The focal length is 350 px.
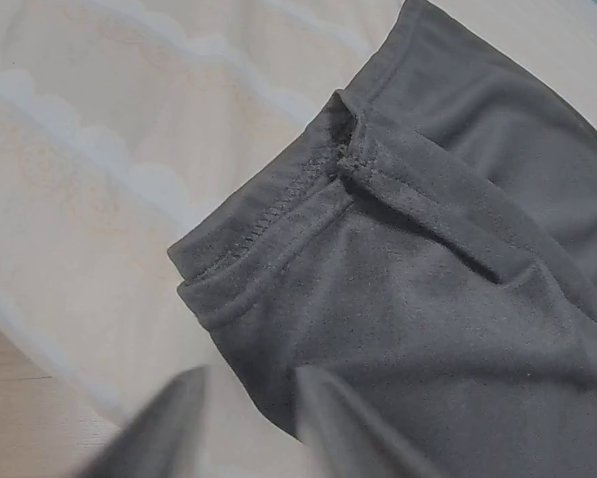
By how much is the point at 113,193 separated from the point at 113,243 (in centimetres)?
1.9

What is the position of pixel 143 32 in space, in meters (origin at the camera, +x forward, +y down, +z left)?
(0.146, -0.104, 0.077)

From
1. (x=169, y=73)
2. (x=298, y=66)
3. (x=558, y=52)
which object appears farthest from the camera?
(x=558, y=52)

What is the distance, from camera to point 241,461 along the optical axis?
0.361 ft

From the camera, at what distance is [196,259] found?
117 mm

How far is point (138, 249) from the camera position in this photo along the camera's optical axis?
0.112 m

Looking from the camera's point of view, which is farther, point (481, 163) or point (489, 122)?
point (489, 122)

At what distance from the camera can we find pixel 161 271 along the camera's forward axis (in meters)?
0.112

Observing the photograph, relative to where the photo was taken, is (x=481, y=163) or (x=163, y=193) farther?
(x=481, y=163)

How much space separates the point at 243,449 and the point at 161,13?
0.676ft

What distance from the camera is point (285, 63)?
0.555 ft

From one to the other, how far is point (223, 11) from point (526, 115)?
227mm

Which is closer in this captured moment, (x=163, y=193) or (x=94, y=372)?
(x=94, y=372)

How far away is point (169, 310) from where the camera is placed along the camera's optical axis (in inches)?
4.27

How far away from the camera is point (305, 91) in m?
0.166

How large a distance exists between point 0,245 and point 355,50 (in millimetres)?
209

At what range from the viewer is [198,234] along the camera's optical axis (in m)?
0.119

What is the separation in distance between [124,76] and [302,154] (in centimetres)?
8.8

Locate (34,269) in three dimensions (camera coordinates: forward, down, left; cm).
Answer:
(10.0, 1.3, 9.0)

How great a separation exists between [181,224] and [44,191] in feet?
0.178

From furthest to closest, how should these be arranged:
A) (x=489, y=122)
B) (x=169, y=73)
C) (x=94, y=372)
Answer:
(x=489, y=122)
(x=169, y=73)
(x=94, y=372)

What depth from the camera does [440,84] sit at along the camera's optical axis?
198mm

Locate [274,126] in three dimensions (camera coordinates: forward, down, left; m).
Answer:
(0.150, -0.050, 0.010)
